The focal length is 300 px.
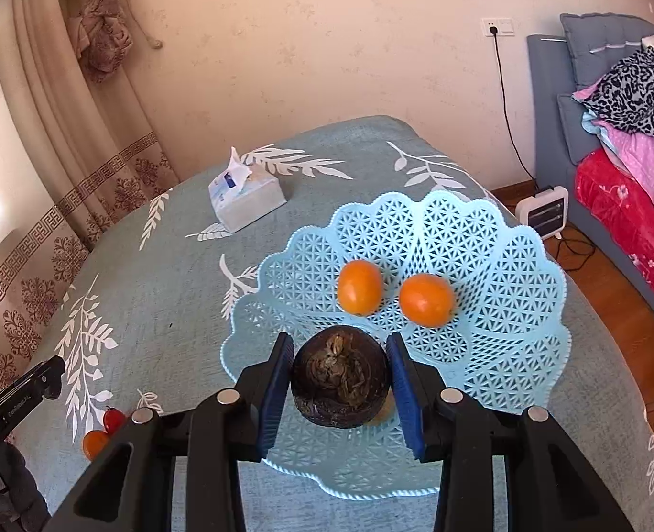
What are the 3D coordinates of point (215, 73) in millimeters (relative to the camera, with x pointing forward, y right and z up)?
(899, -436, 737)

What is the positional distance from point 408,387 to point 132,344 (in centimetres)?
34.4

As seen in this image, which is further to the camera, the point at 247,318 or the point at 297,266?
the point at 297,266

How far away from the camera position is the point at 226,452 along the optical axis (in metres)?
0.06

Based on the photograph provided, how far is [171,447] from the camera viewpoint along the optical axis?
61mm

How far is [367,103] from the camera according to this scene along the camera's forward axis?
1035mm

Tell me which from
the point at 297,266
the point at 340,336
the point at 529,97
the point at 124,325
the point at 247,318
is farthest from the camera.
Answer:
the point at 529,97

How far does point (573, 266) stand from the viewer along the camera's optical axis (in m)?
0.91

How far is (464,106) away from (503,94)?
22.8 cm

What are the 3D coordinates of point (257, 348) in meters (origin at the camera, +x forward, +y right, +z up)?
(0.199, -0.049, -0.058)

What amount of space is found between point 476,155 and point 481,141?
7.4 cm

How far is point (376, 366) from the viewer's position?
0.365 ft

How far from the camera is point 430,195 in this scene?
0.22 metres

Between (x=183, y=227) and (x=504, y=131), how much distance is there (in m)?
1.40

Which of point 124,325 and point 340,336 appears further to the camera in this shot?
point 124,325

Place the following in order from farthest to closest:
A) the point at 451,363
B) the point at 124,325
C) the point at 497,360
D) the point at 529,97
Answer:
the point at 529,97 → the point at 124,325 → the point at 451,363 → the point at 497,360

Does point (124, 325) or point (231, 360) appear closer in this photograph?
point (231, 360)

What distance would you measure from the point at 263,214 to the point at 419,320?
276 mm

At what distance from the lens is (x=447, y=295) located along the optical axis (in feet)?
0.58

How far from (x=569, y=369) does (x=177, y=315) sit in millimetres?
370

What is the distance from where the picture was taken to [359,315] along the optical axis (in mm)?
216

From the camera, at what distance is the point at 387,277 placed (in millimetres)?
240

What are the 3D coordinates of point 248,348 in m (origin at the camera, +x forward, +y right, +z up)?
(0.195, -0.055, -0.057)
